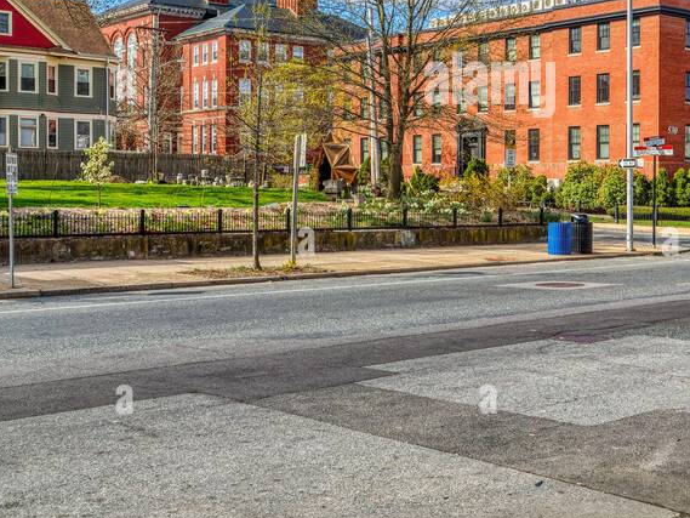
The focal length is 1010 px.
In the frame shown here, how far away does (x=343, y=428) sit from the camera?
27.5 ft

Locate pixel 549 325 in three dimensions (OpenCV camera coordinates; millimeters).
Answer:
(2926, 957, 14357)

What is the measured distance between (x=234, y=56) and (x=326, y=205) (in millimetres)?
45533

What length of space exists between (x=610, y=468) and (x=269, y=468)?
2353mm

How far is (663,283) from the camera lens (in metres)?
21.3

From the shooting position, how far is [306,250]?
28615mm

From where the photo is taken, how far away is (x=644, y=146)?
108 ft

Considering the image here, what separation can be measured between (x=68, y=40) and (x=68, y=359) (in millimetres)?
56561

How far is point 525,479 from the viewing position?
6869 millimetres

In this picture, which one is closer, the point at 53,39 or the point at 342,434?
the point at 342,434

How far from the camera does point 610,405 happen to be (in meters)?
9.10

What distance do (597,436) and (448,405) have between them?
159 centimetres

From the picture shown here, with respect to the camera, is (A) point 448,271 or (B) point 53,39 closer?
(A) point 448,271

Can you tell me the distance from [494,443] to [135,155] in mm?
46494

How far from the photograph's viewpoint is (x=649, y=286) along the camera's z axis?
20473mm

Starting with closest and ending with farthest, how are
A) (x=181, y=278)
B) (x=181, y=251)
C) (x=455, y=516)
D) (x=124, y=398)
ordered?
(x=455, y=516), (x=124, y=398), (x=181, y=278), (x=181, y=251)

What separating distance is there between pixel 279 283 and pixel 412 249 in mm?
9836

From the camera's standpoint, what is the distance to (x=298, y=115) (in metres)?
36.8

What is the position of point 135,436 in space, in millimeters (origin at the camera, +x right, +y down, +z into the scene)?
(-1561, 1321, 8212)

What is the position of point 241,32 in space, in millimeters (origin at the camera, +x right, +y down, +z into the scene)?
(-7051, -15630, 69891)

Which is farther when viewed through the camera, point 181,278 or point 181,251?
point 181,251

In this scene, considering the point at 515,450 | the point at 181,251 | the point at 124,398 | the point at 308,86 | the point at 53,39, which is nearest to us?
the point at 515,450

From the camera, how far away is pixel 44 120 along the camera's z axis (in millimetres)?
63497
